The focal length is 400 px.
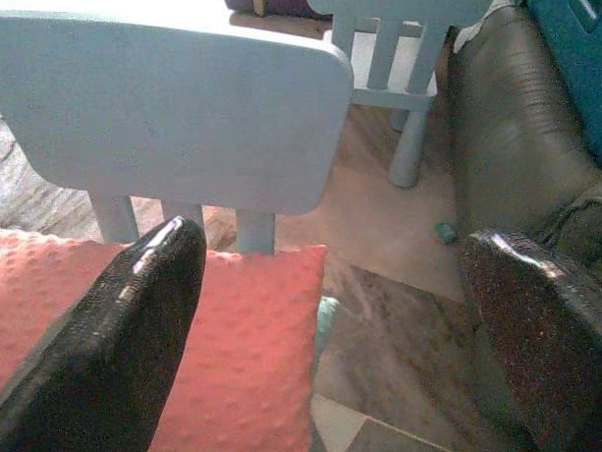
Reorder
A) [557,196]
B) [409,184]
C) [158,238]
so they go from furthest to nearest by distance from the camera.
1. [409,184]
2. [557,196]
3. [158,238]

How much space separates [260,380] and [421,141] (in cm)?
86.3

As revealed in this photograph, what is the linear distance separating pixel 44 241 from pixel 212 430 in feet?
1.035

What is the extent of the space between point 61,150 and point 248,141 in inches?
8.70

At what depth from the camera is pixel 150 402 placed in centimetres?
7.3

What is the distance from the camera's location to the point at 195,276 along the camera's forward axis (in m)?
0.093

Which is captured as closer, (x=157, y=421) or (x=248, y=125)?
(x=157, y=421)

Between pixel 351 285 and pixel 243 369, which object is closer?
pixel 243 369

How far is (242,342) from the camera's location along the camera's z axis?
36.3 cm

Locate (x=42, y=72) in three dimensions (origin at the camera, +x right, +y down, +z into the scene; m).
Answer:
(-0.253, -0.151, 0.381)

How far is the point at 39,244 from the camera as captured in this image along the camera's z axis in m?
0.465

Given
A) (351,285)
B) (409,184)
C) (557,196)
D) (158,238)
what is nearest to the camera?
(158,238)

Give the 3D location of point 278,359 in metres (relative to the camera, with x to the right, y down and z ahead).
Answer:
(-0.020, 0.121, 0.357)

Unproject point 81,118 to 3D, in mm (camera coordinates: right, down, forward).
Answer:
(-231, -113, 409)

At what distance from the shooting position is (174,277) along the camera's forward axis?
0.079m

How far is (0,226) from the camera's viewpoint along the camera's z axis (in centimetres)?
102.4

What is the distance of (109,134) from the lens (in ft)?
1.374

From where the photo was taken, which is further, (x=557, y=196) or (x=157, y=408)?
(x=557, y=196)

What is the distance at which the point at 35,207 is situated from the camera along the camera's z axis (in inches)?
41.86

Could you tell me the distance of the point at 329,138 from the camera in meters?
0.391

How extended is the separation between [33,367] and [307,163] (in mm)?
373

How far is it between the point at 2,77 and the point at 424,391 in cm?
86.2

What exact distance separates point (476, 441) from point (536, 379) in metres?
0.856
